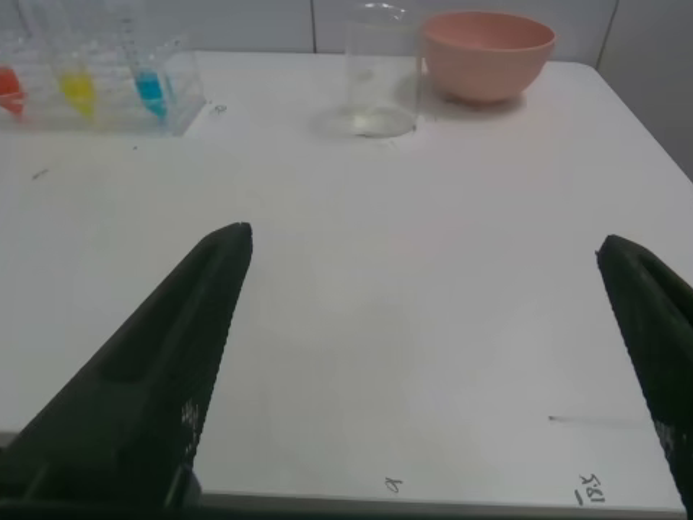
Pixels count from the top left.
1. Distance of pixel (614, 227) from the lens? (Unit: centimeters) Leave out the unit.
35.2
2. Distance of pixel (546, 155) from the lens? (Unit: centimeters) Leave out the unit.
43.8
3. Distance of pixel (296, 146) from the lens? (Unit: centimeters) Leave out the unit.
46.0
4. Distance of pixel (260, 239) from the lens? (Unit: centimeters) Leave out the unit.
35.4
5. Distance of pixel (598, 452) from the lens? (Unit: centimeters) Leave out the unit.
21.9
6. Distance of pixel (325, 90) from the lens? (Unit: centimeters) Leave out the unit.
56.0
